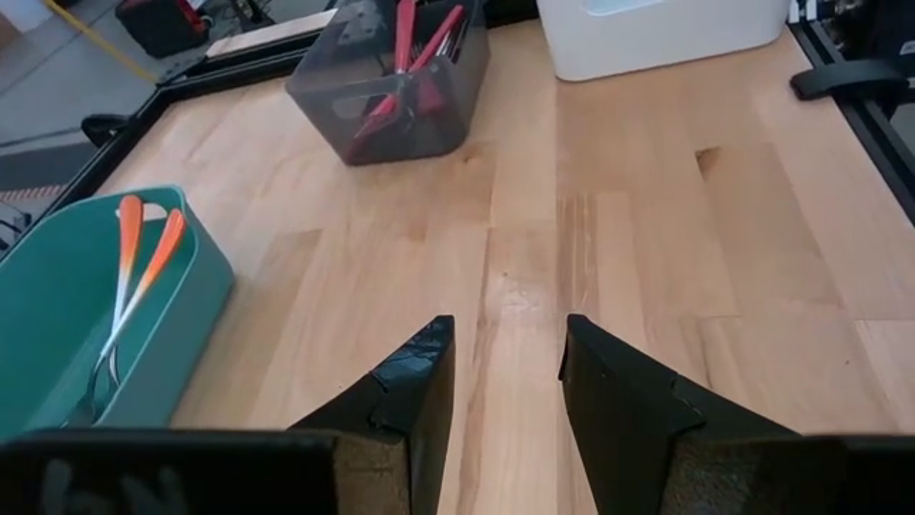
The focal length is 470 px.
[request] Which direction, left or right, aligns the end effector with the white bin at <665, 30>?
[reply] right
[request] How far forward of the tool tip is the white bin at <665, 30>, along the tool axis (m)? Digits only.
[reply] 0.308
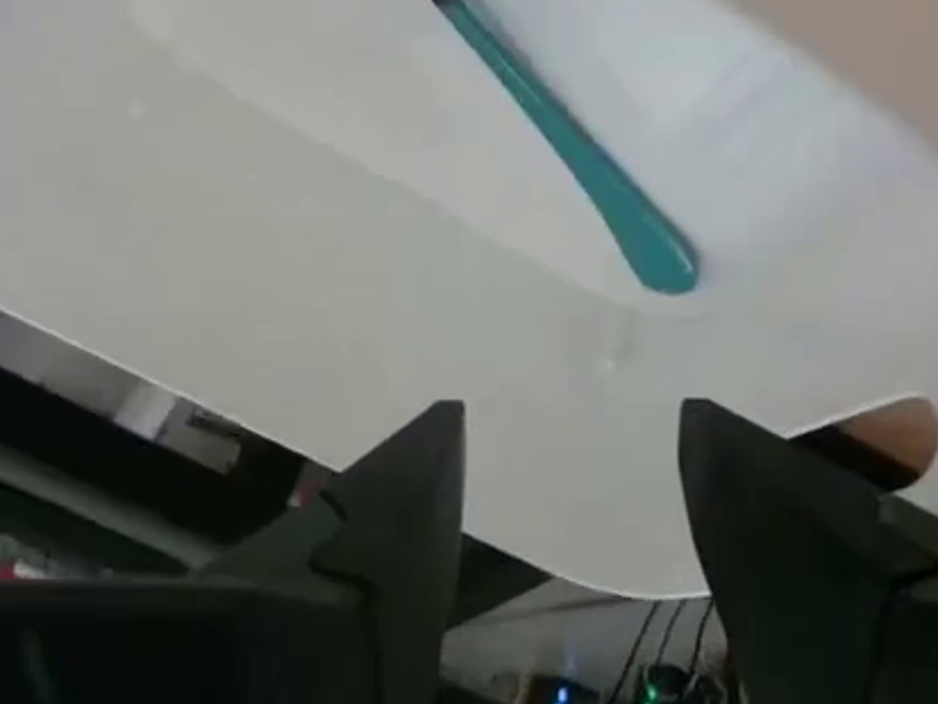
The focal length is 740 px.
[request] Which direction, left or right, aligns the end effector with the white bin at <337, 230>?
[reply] left
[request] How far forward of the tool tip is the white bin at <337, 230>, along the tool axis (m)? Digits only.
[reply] 0.082
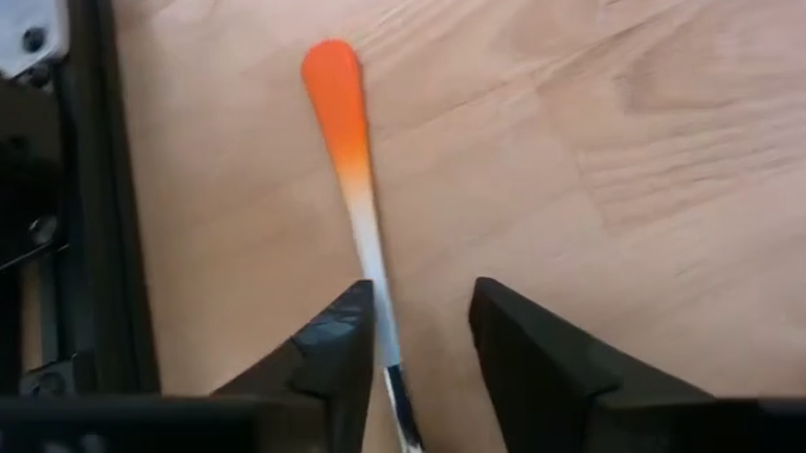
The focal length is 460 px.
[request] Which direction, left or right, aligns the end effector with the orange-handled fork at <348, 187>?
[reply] left
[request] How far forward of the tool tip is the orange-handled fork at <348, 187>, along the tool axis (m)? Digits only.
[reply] 0.018
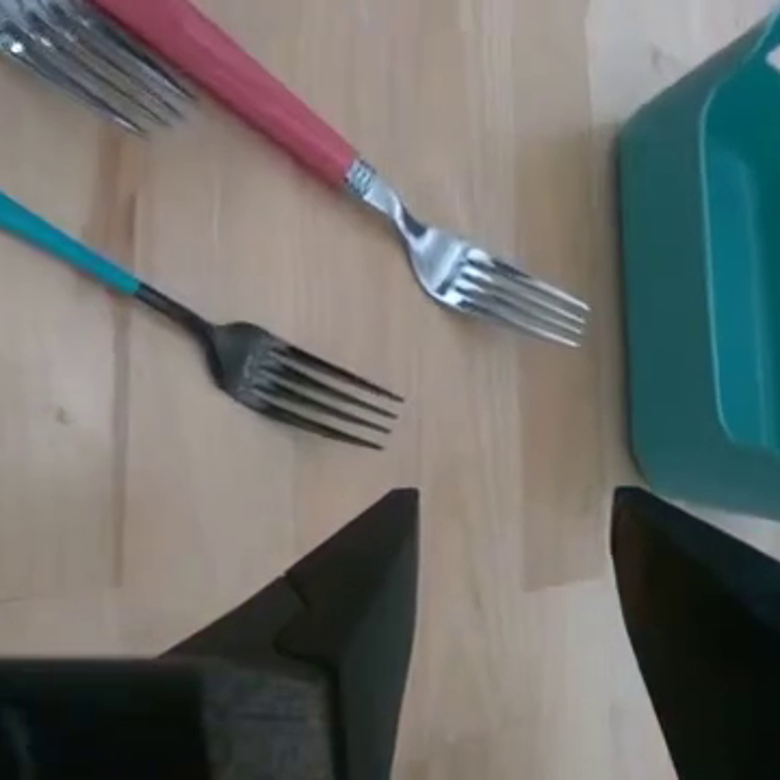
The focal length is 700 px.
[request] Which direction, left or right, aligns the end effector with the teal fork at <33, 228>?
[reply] left
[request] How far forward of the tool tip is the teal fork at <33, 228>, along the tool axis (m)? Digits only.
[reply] 0.070
